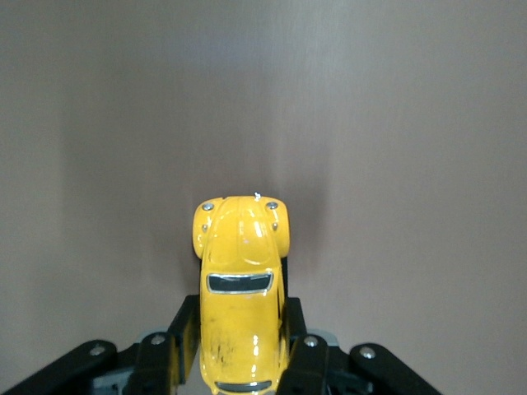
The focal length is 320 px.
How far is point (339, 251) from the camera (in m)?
0.175
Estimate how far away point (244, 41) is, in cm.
16.6
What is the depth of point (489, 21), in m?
0.172
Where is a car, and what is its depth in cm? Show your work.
Position in the image: (240, 288)
Opposite edges: (200, 293), (285, 293)
Size in the image = 285 - 200 = 85 px
Real size ≈ 3.8 cm
Distance = focal length · real size / size in the image = 320 · 3.8 / 85 = 14.3 cm
